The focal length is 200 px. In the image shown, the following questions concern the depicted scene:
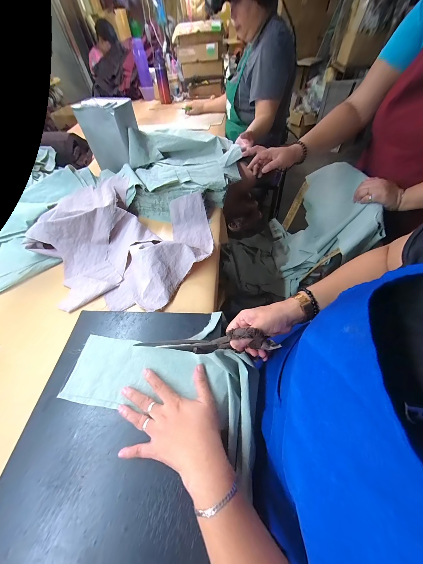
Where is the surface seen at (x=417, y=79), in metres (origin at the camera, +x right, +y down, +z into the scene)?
(0.442, -0.434, 0.428)

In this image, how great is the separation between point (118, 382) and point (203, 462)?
0.603 ft

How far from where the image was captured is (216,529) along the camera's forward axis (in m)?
0.197

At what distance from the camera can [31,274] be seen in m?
0.504

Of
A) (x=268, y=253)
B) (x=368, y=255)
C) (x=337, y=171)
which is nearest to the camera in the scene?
(x=368, y=255)

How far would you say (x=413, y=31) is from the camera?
0.441 m

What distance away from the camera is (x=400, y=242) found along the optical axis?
30.9 centimetres

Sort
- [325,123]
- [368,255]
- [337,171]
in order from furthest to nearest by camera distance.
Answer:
[337,171] → [325,123] → [368,255]

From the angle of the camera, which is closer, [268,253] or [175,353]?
[175,353]

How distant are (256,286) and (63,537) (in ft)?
2.525

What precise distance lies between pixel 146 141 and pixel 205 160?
196 mm

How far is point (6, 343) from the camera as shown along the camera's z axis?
16.10 inches

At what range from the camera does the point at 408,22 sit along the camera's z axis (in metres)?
0.419

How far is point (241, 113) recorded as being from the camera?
87.3cm

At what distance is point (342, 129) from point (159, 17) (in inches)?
53.29

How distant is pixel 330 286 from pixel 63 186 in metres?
0.754

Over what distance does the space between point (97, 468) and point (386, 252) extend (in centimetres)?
53.3

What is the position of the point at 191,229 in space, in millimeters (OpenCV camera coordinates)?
(-58, -149, 568)

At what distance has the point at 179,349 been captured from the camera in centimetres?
34.7

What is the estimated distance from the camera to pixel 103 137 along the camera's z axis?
2.029ft

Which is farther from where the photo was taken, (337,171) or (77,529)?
(337,171)

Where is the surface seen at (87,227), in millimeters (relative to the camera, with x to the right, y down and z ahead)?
(-326, -143, 522)

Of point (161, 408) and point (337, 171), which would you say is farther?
point (337, 171)
